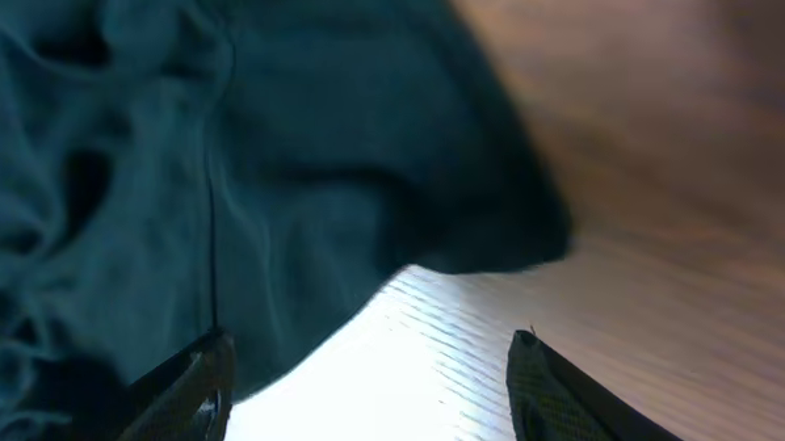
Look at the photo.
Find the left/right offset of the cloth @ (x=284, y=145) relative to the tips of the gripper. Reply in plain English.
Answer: Close to 3.7 centimetres to the left.
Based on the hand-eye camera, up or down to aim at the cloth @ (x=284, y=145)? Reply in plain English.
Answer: The answer is up.
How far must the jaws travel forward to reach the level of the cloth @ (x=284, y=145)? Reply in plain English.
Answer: That'd be 10.2 centimetres.
